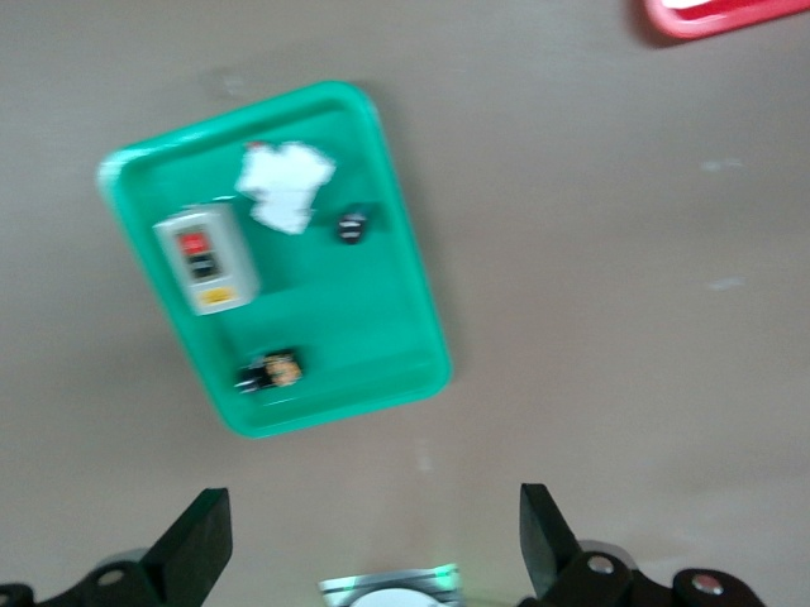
How far do you have to raise or lower the gripper, in its own frame, to point straight at the green tray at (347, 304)?
=> up: 1.4 in
How far must the end effector move forward until its tips are level with the green tray?
=> approx. 14.5 in
If the gripper were to line up with the green tray, would it shift left or right?
=> left
